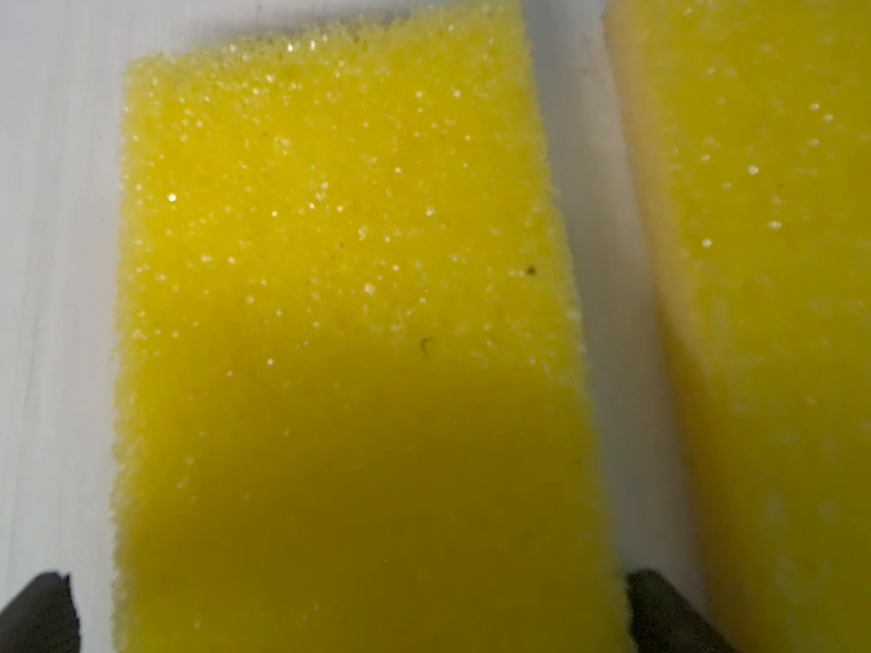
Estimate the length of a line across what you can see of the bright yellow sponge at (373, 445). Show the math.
Real size ≈ 6.7 cm
Opposite edges: (118, 482), (588, 414)
Apparent size = sqrt((588 - 118)^2 + (482 - 414)^2) = 475 px
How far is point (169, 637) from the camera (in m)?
0.09
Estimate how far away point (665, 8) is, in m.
0.10
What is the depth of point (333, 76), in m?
0.11
